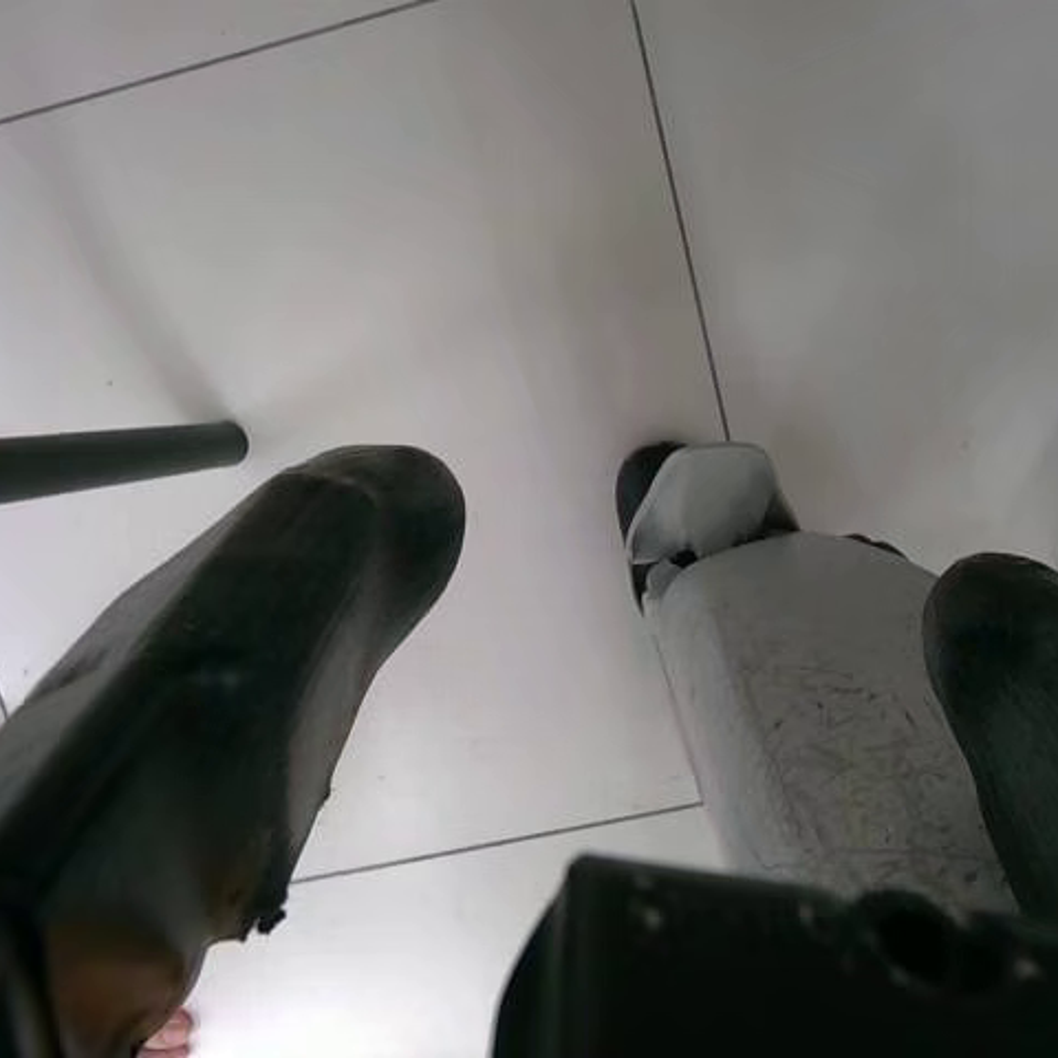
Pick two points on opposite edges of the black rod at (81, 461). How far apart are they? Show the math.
Physical span ≈ 2.9 cm
Edges: (78, 432), (85, 489)
Span in the image = √((85 − 78)² + (489 − 432)²) = 57 px
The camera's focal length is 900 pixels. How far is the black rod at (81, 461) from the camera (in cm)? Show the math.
Distance from the camera = focal length × physical span ÷ span in the image = 900 × 2.9 ÷ 57 = 45.8 cm
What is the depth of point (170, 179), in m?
0.569
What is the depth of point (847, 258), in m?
0.563
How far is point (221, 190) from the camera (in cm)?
56.9
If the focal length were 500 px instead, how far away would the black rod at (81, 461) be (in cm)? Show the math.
Distance from the camera = focal length × physical span ÷ span in the image = 500 × 2.9 ÷ 57 = 25.4 cm
